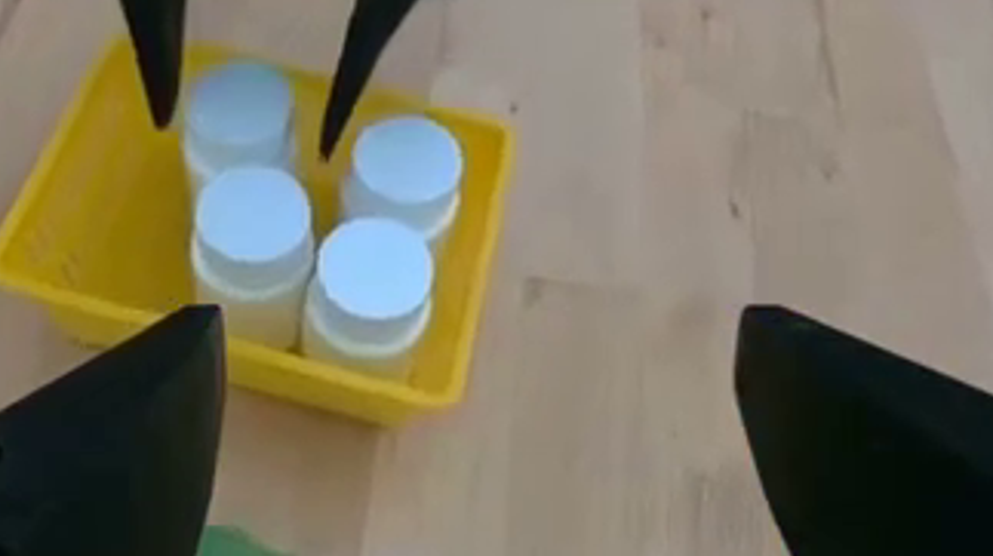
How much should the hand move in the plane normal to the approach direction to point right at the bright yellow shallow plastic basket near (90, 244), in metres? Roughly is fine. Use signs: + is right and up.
(-0.12, -0.10)
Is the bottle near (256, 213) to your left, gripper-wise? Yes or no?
Yes
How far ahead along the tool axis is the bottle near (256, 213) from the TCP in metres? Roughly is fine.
0.19
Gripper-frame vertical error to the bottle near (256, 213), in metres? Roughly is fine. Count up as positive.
-0.06
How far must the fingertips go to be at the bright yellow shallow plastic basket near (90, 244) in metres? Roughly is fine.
0.28
